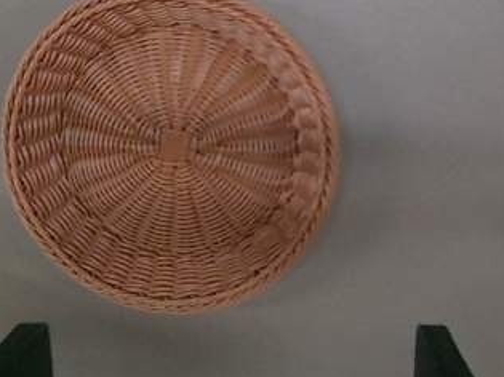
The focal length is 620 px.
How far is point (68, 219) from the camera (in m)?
0.57
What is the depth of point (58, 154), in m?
0.57
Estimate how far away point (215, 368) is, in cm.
62.9
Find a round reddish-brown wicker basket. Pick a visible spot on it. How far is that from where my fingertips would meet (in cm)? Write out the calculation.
Where the fingertips would meet: at (238, 334), depth ≈ 16.3 cm
Round reddish-brown wicker basket: at (172, 142), depth ≈ 57.3 cm
Forward = object depth - fingertip depth = 57.3 - 16.3 = 41.0 cm
Right of the fingertips ≈ -9.1 cm
Down from the fingertips ≈ -4.6 cm
Straight-line distance = sqrt(forward^2 + right^2 + down^2) = sqrt(41.0^2 + (-9.1)^2 + (-4.6)^2) = 42.2 cm
